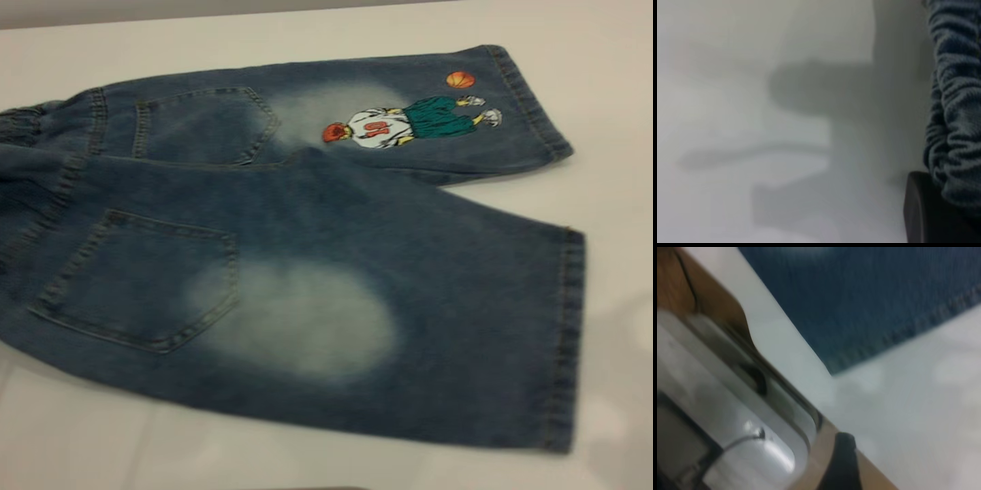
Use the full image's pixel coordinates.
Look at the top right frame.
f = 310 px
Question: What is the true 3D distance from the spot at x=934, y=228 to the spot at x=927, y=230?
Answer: Approximately 0.2 centimetres.

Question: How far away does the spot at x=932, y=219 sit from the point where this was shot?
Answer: Approximately 9.3 centimetres.

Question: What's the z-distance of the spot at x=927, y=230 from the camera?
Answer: Approximately 8.8 centimetres.

